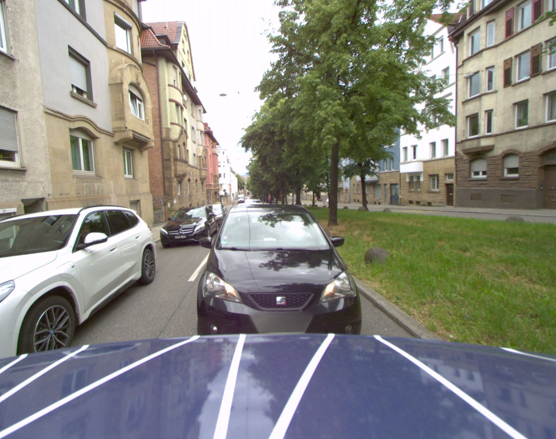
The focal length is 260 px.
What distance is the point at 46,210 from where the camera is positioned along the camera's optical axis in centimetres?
747

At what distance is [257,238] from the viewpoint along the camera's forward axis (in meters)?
4.89

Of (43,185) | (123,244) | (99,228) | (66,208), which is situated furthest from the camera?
(66,208)

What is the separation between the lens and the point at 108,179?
37.1 feet

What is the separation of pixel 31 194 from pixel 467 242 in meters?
12.1

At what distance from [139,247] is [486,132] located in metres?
25.9

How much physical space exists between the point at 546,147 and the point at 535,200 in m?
3.29

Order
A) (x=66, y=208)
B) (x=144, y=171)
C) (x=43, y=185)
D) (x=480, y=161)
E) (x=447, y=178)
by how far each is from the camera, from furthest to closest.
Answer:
(x=447, y=178) → (x=480, y=161) → (x=144, y=171) → (x=66, y=208) → (x=43, y=185)

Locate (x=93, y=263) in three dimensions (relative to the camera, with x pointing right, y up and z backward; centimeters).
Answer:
(-248, -60, -322)

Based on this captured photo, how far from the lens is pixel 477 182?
2346 cm

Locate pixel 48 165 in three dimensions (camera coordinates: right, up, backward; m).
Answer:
(-7.67, 1.78, -7.62)

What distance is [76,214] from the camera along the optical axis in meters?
8.93

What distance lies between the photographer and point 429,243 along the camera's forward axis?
7.46 metres

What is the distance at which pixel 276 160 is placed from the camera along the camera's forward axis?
16566mm

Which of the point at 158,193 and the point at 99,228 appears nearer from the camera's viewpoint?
the point at 99,228

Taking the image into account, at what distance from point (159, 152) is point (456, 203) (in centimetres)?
2653

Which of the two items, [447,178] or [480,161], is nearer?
[480,161]

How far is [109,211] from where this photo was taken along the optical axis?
11177 millimetres

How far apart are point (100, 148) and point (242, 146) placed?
26.0 ft

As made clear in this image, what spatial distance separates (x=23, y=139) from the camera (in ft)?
21.8

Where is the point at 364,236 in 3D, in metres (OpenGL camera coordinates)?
(2.78, -0.56, -9.34)

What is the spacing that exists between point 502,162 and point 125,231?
25.5 metres

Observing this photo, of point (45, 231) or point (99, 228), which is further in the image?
point (99, 228)
